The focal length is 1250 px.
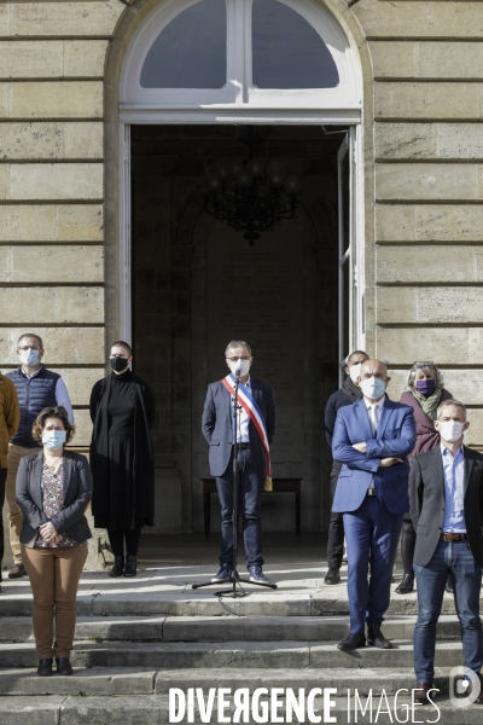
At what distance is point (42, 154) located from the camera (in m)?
10.7

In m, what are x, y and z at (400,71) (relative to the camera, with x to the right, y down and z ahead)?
(1.36, -2.49, 10.75)

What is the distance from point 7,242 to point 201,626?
406cm

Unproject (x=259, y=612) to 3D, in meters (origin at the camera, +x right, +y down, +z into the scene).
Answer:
(0.12, 1.69, 8.48)

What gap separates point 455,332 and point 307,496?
581cm

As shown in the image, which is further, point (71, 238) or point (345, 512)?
point (71, 238)

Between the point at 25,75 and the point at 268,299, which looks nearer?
the point at 25,75

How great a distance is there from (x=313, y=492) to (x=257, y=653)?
8.20 metres

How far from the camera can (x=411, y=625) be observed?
27.0ft

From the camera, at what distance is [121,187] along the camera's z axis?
10.9 meters

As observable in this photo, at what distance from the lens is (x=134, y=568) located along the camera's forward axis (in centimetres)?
959

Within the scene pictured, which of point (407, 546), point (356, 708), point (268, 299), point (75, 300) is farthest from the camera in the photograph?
point (268, 299)

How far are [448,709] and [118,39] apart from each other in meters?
6.43

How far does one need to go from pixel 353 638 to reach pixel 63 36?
5.82 metres

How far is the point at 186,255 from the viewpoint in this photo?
16281 mm

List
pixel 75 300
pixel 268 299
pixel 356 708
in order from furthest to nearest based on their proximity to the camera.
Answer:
pixel 268 299 → pixel 75 300 → pixel 356 708

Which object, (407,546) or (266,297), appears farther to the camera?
(266,297)

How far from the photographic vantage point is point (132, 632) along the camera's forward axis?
821cm

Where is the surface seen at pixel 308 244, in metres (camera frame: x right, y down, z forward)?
(0.88, -1.55, 16.48)

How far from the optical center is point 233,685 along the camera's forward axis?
755 centimetres

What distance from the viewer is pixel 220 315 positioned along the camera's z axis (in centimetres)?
1645

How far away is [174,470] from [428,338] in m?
5.89

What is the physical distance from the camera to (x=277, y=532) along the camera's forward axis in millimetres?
15477
